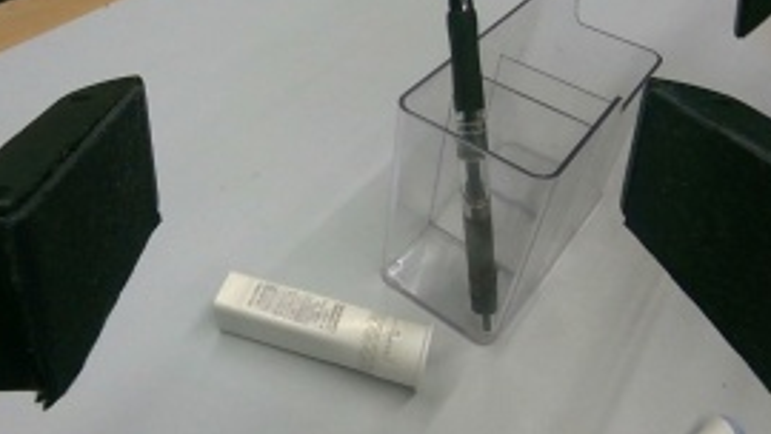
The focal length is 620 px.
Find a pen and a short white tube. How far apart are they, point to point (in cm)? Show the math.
Pen: pixel (461, 9), depth ~ 23.0 cm
Short white tube: pixel (266, 312), depth ~ 24.7 cm
Offset in the image plane ~ 13.9 cm
Depth offset = 24.7 - 23.0 = 1.7 cm
Total distance = sqrt(offset in the image plane**2 + depth offset**2) = sqrt(13.9**2 + 1.7**2) = 14.0 cm
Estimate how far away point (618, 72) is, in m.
0.289
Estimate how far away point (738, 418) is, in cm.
24.0
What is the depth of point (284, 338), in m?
0.248
